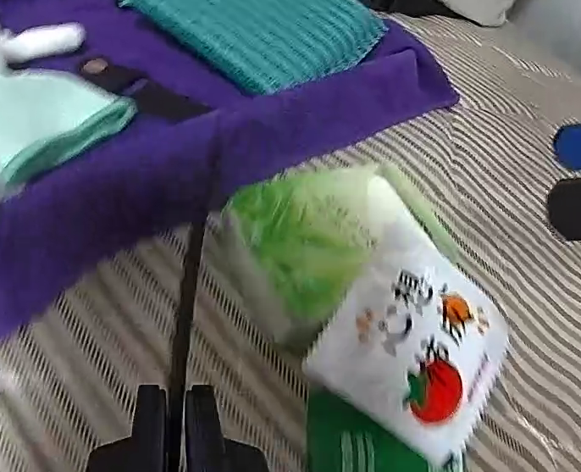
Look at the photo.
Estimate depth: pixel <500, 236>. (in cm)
24.2 centimetres.

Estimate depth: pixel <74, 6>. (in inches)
11.0 inches.

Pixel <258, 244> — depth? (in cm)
17.1 centimetres.

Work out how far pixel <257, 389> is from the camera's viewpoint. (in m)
0.159 metres.

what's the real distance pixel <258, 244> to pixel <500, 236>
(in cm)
13.5 centimetres.

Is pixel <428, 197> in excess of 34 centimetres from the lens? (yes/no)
No.

